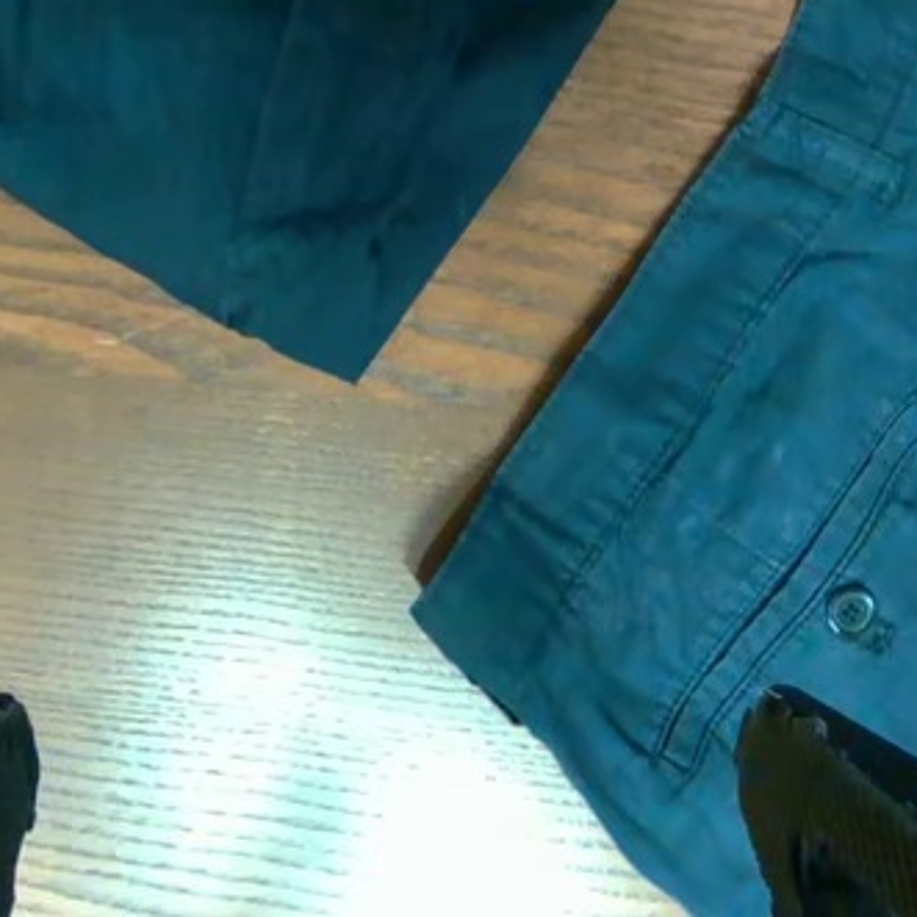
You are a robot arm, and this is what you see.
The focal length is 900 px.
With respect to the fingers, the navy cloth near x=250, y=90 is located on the left.
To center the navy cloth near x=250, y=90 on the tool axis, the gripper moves 3.8 cm to the left and 4.5 cm up.
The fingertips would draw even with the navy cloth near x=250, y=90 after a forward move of 19.0 cm.
